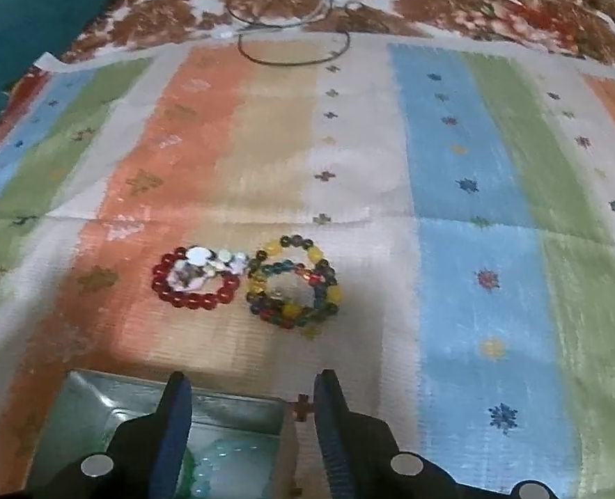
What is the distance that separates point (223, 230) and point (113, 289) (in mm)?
111

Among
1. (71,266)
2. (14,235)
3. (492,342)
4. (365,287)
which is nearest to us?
(492,342)

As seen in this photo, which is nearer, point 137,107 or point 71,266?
point 71,266

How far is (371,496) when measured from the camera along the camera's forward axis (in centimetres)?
7.2

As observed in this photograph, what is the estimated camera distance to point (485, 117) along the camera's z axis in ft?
1.58

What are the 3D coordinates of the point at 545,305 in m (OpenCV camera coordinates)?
(0.195, 0.041, 0.310)

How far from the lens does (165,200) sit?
0.41m

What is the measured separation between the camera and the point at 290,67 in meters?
0.57

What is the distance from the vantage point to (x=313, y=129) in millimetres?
469

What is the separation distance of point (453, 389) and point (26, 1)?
1.05 metres

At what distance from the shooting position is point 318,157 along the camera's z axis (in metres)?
0.44

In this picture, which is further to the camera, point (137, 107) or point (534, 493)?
point (137, 107)

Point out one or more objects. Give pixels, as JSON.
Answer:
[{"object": "red bead bracelet", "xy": [195, 281]}, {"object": "metal tin", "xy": [150, 392]}]

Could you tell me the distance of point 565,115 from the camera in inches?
19.34

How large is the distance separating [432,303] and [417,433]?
0.10 metres

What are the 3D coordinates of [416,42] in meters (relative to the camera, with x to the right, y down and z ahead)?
(0.184, -0.338, 0.627)

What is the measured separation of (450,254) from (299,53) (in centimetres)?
41.2

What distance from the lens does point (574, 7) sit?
2.220 feet
